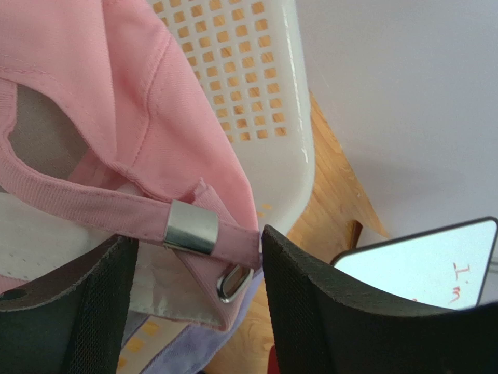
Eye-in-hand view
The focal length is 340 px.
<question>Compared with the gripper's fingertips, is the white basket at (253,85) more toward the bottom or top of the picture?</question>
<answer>top</answer>
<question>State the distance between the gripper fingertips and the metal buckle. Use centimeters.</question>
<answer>approximately 2.2 centimetres</answer>
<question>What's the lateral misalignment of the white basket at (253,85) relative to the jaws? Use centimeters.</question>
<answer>right 3.8 centimetres</answer>
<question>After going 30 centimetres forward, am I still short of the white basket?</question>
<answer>no</answer>
